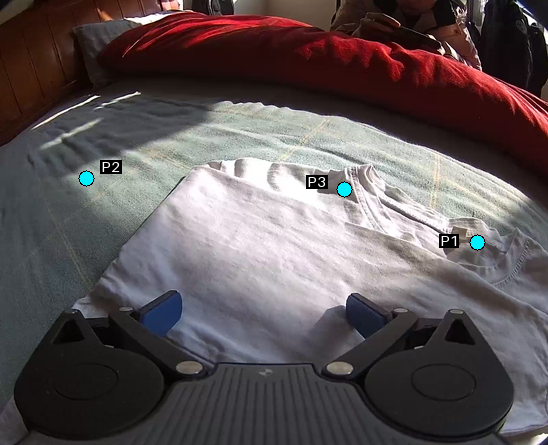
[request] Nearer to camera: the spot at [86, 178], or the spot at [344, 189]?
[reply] spot at [344, 189]
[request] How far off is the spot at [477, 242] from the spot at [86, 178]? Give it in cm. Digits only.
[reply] 43.7
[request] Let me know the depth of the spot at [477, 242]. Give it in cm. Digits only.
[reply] 16.0
